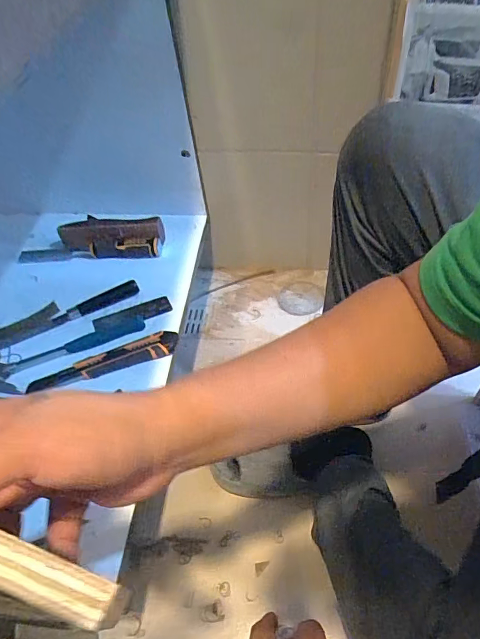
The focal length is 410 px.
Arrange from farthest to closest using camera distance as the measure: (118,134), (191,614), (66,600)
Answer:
(118,134) > (191,614) > (66,600)

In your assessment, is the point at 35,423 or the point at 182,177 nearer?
the point at 35,423

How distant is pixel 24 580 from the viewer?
0.174 m

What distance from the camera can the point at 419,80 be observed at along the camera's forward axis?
0.611m

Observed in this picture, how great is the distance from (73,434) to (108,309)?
2.022 feet

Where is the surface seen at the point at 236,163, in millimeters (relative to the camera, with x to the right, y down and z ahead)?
(3, -297, 894)

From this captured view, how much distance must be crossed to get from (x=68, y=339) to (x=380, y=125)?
0.570m

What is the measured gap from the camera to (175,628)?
0.550 meters

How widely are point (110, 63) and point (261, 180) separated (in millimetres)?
318

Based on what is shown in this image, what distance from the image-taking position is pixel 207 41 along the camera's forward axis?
68.8cm

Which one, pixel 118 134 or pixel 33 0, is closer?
pixel 33 0

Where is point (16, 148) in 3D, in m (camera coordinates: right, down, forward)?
(-0.446, -0.330, 0.983)

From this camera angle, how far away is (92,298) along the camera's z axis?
0.791 m

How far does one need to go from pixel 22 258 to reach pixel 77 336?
0.911 feet

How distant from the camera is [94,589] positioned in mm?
174

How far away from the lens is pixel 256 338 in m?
0.945

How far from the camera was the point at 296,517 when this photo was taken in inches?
25.31

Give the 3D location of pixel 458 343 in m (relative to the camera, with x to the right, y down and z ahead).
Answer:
(0.159, 0.019, 0.280)

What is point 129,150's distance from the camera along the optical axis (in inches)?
38.21

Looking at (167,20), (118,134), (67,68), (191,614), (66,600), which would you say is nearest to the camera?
(66,600)

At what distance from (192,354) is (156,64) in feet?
1.678

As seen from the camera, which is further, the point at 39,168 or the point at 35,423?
the point at 39,168

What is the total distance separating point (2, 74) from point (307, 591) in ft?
3.308
